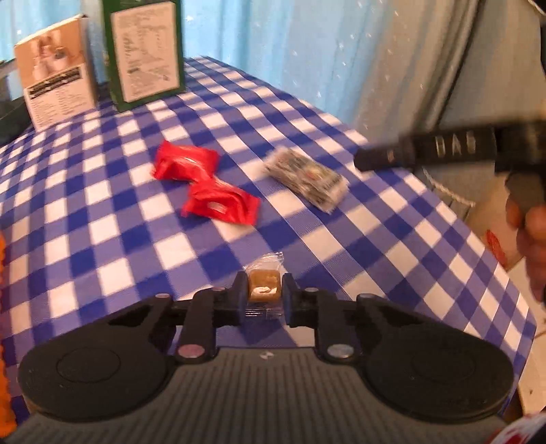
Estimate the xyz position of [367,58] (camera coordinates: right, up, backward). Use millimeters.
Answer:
(382, 595, -780)

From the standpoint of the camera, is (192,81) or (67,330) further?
(192,81)

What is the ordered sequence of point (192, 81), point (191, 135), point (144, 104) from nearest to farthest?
point (191, 135)
point (144, 104)
point (192, 81)

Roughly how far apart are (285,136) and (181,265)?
0.693 feet

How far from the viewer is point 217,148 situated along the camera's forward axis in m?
0.29

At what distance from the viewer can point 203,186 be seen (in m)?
0.22

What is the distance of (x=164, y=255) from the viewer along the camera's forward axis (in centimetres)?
19.2

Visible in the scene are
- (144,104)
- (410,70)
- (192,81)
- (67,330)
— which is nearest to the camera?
(67,330)

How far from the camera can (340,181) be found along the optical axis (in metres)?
0.24

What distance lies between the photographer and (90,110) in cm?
34.5

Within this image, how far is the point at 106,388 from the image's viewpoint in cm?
4.0

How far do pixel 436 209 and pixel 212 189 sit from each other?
9.98 inches

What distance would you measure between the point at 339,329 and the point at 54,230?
264 mm

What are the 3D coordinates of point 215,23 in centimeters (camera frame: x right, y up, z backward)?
(-13.6, 51.2, -52.8)

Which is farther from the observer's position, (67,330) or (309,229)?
(309,229)

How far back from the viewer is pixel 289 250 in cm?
20.6

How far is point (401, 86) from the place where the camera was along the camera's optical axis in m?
0.85

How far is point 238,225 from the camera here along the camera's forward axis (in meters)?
0.22

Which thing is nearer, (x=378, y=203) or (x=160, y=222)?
(x=160, y=222)

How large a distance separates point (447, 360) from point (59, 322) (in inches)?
9.18

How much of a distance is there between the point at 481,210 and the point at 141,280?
1.30 meters

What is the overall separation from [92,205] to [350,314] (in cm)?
24.8

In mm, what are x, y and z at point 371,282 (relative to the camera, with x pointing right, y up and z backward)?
(86, -54, -192)
